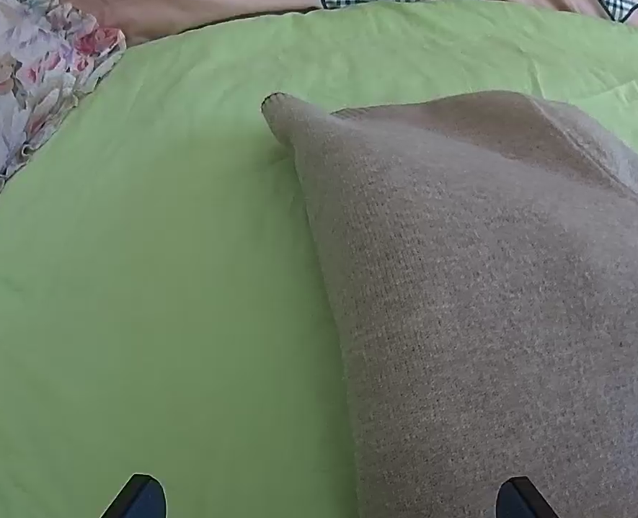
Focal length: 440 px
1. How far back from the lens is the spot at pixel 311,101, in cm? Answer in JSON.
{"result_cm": 36.4}
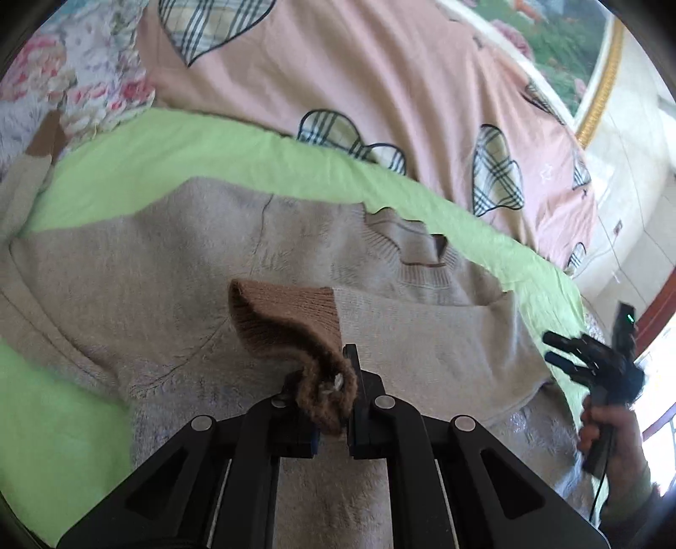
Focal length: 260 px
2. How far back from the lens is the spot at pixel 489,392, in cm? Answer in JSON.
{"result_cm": 21.3}
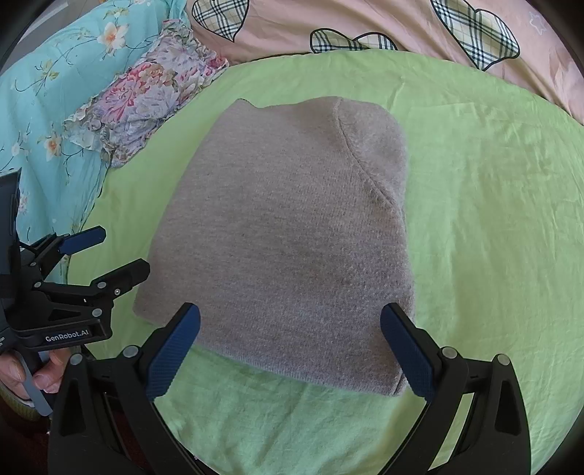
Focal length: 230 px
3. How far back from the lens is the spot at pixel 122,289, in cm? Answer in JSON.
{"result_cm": 12.5}
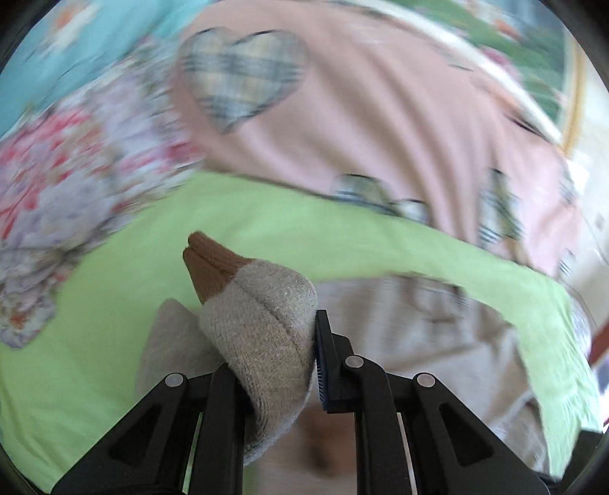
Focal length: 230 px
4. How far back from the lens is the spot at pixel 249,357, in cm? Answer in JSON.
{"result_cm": 7.3}
